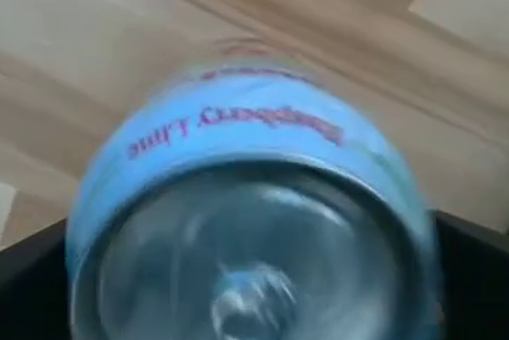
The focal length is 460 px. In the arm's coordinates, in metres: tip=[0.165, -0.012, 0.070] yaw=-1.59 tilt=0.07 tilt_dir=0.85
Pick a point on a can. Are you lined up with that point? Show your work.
Can: at (255, 262)
Going straight down, the gripper lands at: (265, 229)
Offset right in the image ~ -0.003 m
Offset up in the image ~ 0.008 m, after correcting for the viewing angle (in raw pixels, the point is below the landing spot)
Image right, in the arm's axes = (cos(yaw), sin(yaw)) = (cos(-1.59), sin(-1.59)) = (-0.019, -1.000)
Image up, in the arm's axes = (-sin(yaw), cos(yaw)) = (1.000, -0.019)
Move = offset right * image right + offset up * image up = -0.003 * (-0.019, -1.000) + 0.008 * (1.000, -0.019) = (0.008, 0.003) m
New position = tip + move = (0.165, -0.012) + (0.008, 0.003) = (0.173, -0.009) m
Distance to move = sqrt(0.008**2 + 0.003**2) = 0.009 m
Lined up (within 0.02 m)? 0.009 < 0.02, so yes
